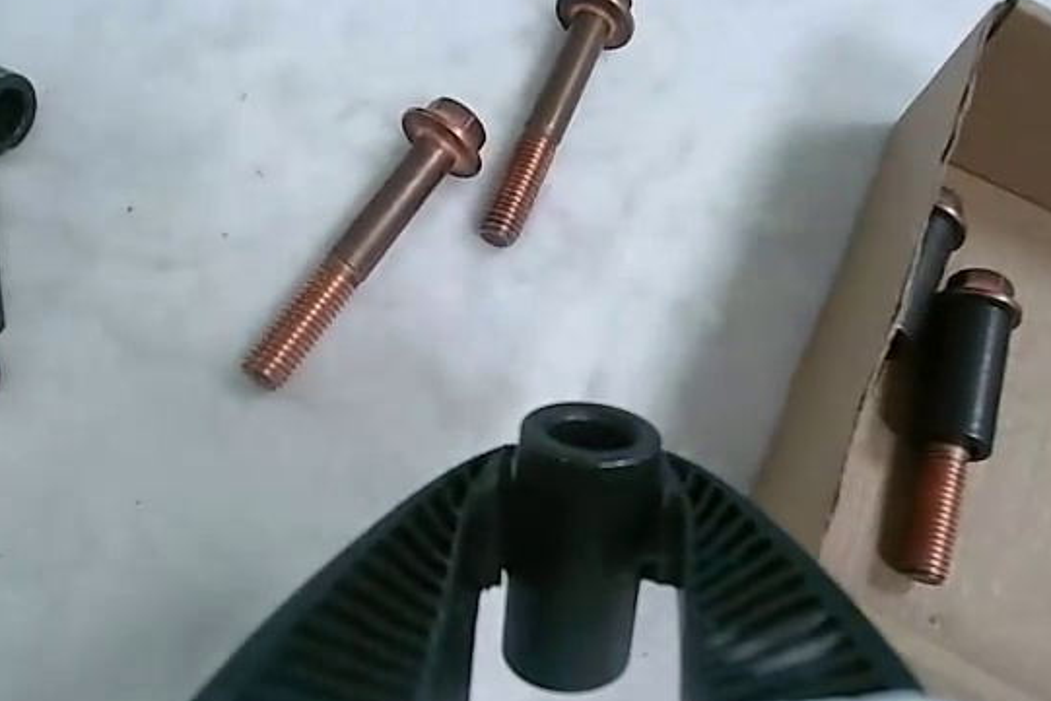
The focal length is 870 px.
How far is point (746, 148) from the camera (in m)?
0.236
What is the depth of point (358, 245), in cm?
19.1
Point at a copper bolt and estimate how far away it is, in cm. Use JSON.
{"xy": [443, 133], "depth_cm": 19.9}
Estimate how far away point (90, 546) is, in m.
0.168
